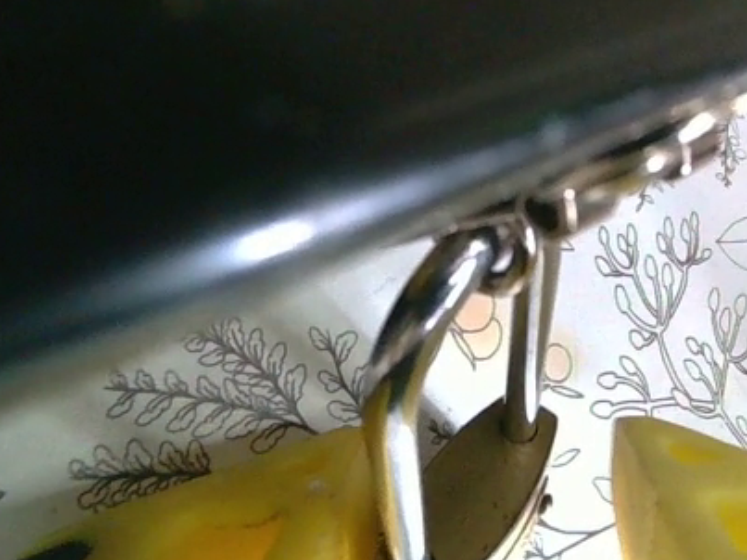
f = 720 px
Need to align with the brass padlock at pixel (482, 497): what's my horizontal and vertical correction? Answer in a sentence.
The horizontal and vertical correction to target the brass padlock at pixel (482, 497) is 0.2 centimetres left and 0.2 centimetres down.
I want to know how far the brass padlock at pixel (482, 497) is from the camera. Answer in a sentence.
From the viewpoint of this photo, the brass padlock at pixel (482, 497) is 9.1 centimetres away.
